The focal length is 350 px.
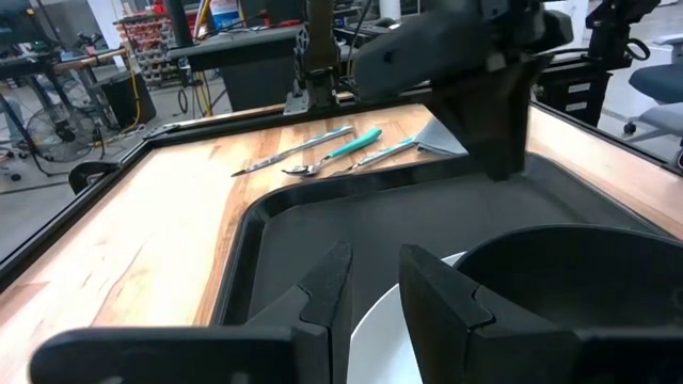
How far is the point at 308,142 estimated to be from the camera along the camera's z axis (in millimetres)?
600

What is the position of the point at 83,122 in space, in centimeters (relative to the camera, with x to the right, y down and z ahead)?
(-264.5, -74.5, 346.8)

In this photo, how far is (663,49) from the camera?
2.158m

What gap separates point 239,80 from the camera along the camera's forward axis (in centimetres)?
201.6

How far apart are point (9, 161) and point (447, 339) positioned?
16.308ft

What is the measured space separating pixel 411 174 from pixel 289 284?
20.8 centimetres

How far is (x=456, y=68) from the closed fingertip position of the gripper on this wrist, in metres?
0.095

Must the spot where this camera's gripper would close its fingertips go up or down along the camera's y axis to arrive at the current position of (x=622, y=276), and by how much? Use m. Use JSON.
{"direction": "down", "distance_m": 0.027}

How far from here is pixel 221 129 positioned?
0.730 m

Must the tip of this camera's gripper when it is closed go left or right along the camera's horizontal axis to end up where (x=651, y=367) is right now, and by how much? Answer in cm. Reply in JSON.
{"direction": "right", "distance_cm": 2.1}

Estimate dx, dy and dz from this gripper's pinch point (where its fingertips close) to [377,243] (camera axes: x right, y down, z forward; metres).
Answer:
(0.023, 0.029, 0.237)

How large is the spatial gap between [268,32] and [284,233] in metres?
0.891

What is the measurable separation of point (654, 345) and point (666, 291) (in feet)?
0.687

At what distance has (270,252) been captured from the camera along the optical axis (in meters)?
0.360

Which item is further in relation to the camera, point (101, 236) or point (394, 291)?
point (101, 236)

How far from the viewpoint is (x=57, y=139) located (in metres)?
3.398

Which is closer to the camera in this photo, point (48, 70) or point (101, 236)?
point (101, 236)

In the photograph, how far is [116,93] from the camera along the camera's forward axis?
11.670ft

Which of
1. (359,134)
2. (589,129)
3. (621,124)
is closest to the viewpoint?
(589,129)

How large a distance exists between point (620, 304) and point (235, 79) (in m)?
2.122

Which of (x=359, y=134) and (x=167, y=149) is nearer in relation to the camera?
(x=359, y=134)

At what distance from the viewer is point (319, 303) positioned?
0.220 feet

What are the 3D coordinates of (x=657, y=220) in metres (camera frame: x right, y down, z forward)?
(0.289, 0.023, 0.316)

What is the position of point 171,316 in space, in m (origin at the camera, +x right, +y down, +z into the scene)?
(-0.154, 0.107, 0.305)

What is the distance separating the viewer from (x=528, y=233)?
7.94 inches

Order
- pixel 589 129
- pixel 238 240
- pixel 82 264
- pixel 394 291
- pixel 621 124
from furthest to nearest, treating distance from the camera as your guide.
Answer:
pixel 621 124
pixel 589 129
pixel 82 264
pixel 238 240
pixel 394 291

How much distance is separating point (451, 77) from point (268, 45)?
3.173ft
